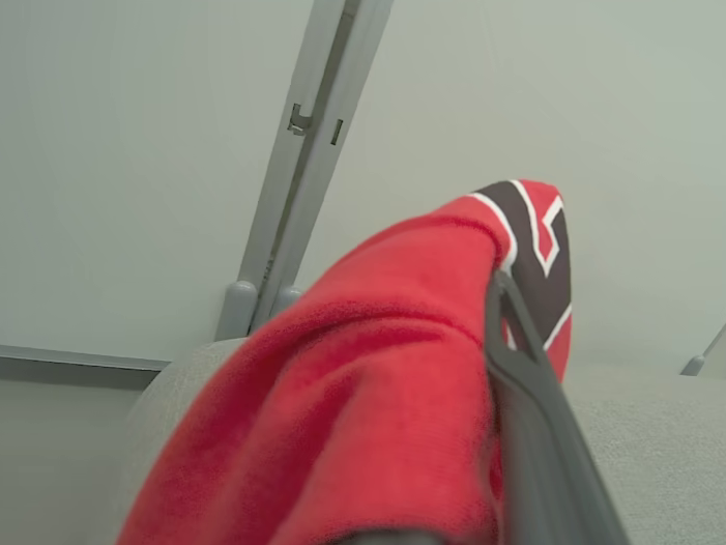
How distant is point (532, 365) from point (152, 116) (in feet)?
2.10

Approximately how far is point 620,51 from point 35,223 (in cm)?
79.8

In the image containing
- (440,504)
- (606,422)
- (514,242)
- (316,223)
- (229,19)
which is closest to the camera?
(440,504)

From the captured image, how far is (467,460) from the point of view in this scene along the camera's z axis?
0.223 ft

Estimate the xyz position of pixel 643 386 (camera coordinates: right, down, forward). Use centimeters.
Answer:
(36.3, 15.2, 61.8)

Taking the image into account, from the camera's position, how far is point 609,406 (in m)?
0.55

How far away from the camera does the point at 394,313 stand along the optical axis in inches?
3.25

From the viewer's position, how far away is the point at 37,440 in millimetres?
742

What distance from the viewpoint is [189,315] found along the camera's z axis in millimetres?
784

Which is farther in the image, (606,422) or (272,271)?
(272,271)

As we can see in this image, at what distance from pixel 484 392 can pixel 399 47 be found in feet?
2.04

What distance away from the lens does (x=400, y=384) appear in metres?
0.07

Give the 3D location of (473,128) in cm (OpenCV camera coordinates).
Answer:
(15.6, -20.3, 69.5)

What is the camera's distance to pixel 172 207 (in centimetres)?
69.2

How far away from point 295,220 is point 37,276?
32.2cm

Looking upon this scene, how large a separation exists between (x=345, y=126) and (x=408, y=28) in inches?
5.79

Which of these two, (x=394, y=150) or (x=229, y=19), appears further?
(x=394, y=150)

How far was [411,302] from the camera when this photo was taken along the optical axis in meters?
0.08

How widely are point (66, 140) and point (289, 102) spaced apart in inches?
9.83

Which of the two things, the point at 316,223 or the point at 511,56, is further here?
the point at 316,223

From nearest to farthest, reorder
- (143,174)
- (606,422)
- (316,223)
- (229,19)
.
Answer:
(606,422), (229,19), (143,174), (316,223)

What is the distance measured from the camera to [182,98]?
62.1cm

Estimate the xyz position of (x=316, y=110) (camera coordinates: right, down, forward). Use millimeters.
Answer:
(-58, -206, 657)
